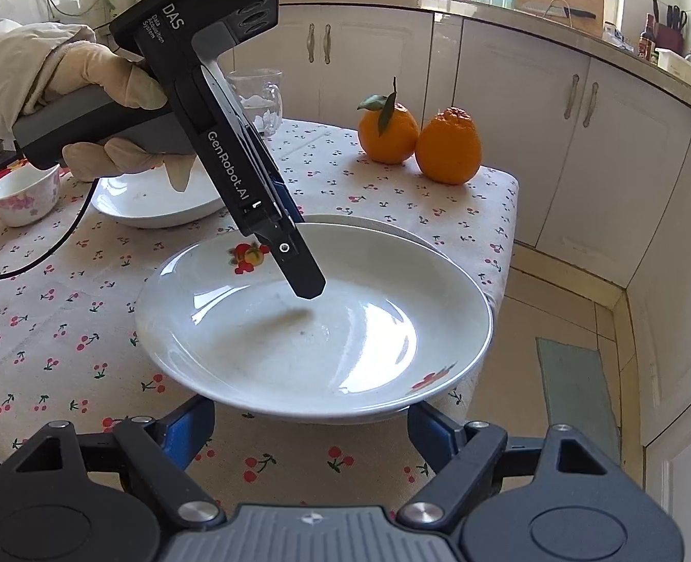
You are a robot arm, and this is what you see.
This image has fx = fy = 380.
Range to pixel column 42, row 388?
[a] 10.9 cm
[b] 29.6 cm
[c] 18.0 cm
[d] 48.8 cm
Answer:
c
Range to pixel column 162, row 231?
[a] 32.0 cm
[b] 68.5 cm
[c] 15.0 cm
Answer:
a
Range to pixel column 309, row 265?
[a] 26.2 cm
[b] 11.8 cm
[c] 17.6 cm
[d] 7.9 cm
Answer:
c
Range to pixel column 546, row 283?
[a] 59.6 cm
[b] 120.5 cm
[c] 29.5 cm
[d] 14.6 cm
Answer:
b
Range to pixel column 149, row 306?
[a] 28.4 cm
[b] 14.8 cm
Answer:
b
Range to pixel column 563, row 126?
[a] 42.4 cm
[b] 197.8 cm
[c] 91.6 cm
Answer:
c
